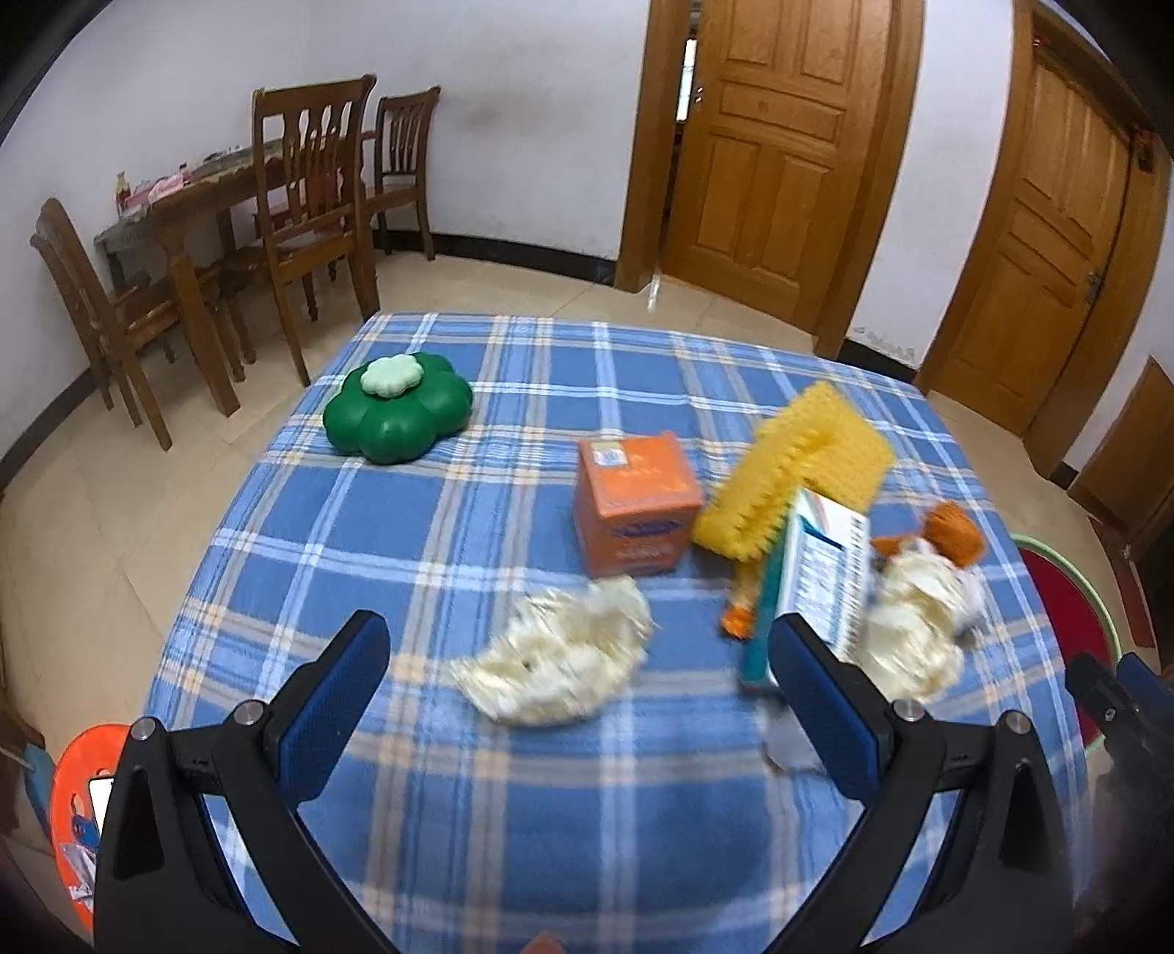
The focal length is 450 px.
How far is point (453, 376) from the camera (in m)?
0.269
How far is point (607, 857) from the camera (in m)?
0.121
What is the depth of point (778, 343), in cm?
162.0
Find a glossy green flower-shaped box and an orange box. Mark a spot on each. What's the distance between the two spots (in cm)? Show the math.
Glossy green flower-shaped box: pixel (381, 428), depth ≈ 23.2 cm
Orange box: pixel (637, 494), depth ≈ 17.7 cm
Offset in the image plane ≈ 13.8 cm
Depth offset = 23.2 − 17.7 = 5.5 cm
Total distance = √(offset in the image plane² + depth offset²) = √(13.8² + 5.5²) = 14.9 cm
